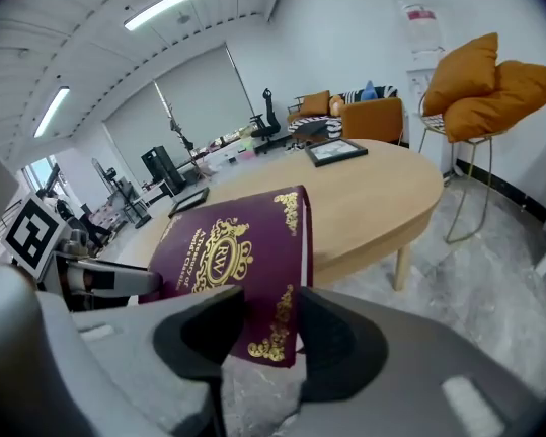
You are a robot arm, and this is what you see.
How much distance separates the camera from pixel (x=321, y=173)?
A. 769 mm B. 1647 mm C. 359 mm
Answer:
C
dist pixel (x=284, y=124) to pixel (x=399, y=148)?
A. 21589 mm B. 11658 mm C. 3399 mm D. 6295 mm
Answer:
C
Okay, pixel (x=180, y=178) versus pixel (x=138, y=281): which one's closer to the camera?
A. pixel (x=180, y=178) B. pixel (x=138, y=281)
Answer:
B
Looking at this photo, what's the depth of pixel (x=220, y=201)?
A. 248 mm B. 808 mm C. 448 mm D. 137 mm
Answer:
C
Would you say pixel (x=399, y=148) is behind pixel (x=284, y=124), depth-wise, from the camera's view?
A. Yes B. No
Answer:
B
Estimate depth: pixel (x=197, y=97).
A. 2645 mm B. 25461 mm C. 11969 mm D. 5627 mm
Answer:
A
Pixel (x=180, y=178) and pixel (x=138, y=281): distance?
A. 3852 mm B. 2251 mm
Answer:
A
